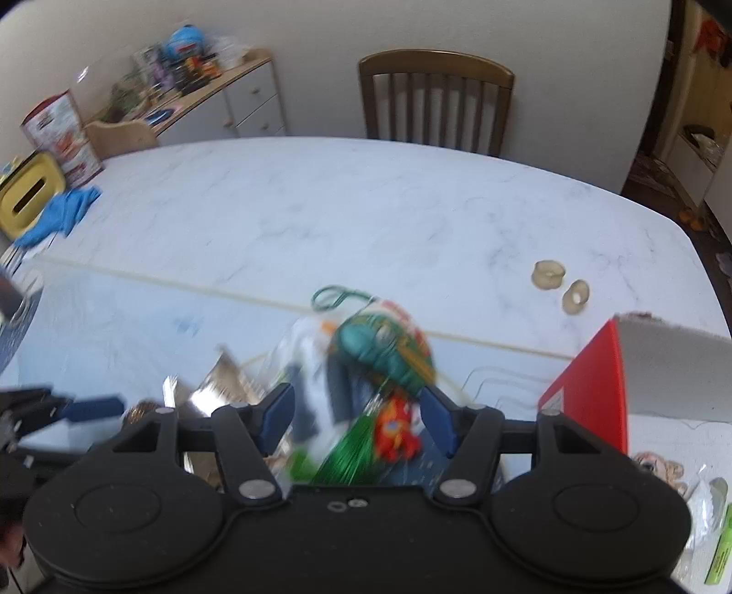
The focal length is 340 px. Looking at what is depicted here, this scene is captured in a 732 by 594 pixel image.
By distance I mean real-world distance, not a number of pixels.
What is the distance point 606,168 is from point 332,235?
112.9cm

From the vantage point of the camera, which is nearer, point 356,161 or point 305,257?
point 305,257

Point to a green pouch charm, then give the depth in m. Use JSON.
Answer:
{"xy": [384, 351], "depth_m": 0.196}

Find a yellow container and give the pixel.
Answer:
(27,197)

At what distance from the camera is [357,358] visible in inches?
7.55

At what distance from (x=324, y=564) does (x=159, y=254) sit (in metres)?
0.399

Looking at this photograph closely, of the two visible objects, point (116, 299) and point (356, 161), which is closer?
point (116, 299)

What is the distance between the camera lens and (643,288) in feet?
0.877

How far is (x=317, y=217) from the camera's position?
1.155 feet

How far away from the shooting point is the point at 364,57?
83.5 cm

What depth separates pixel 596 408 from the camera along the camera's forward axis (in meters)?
0.131

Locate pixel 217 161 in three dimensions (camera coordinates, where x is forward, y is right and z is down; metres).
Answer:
(0.462, -0.223, -0.236)

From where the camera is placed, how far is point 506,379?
0.233 meters

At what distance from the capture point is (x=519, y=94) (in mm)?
800

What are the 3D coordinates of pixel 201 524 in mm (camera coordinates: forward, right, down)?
(43, -26, 35)

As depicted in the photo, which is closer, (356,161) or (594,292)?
(594,292)

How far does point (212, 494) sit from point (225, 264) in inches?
12.01

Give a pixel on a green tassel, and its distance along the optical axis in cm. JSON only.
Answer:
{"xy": [347, 462], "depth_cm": 16.9}

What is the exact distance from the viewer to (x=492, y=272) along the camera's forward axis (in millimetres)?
292

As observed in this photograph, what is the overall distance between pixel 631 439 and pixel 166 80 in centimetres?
129.4
